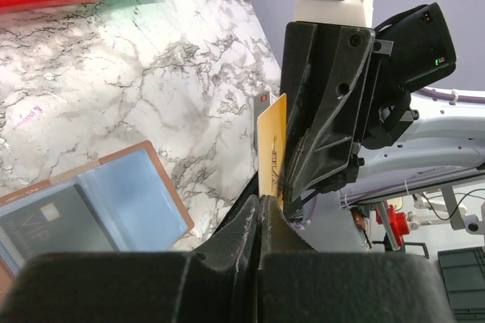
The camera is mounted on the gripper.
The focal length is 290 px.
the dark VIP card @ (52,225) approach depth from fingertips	17 mm
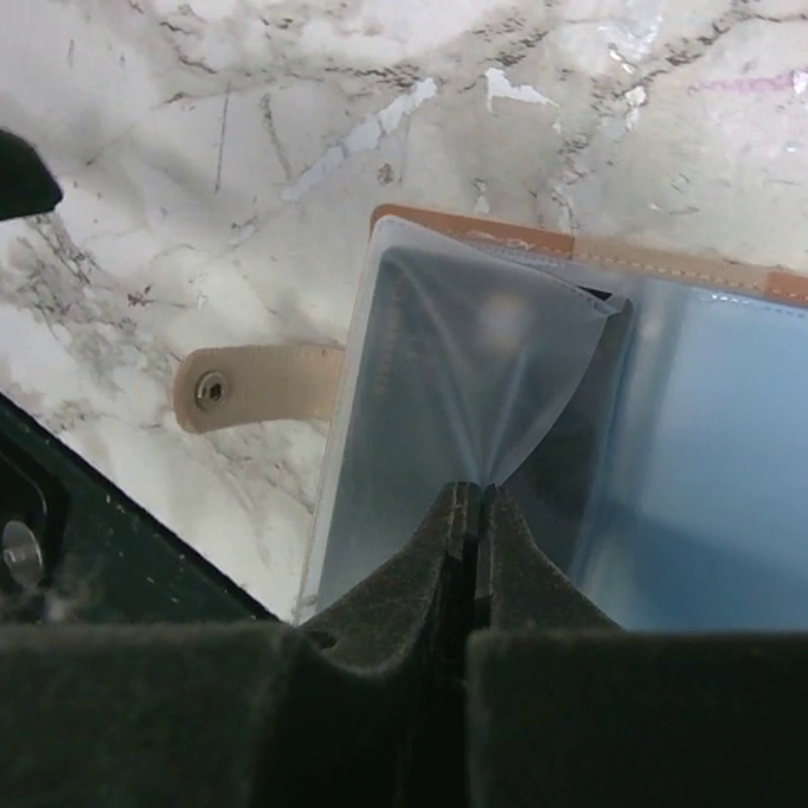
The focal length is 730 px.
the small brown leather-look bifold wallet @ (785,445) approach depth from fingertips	8 mm
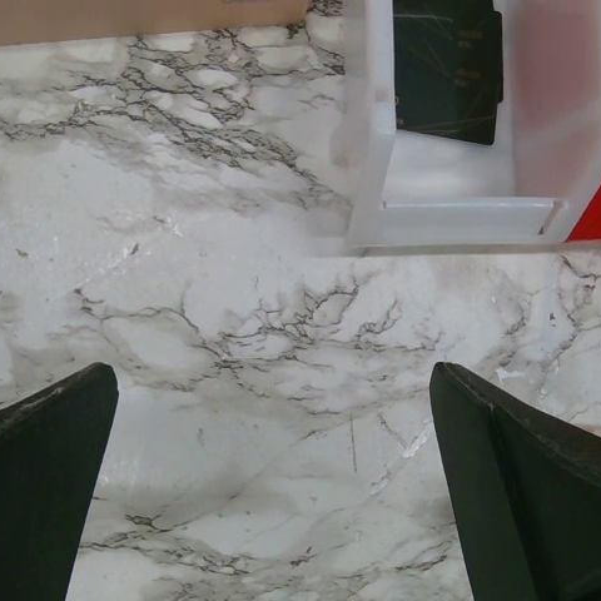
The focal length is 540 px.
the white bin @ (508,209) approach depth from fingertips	126 mm
